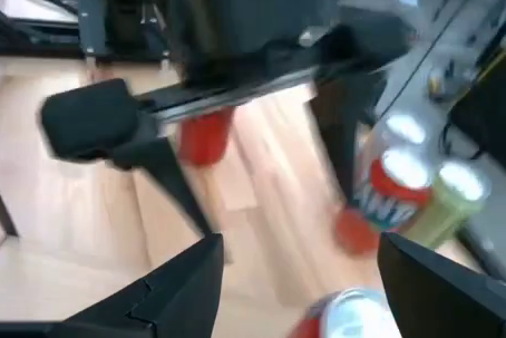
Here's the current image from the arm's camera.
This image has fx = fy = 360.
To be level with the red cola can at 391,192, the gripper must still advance 22.5 cm.
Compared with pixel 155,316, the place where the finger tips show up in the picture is higher.
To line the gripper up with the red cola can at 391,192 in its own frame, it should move 10.3 cm right and 7.2 cm down.
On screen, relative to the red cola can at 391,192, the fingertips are lower.
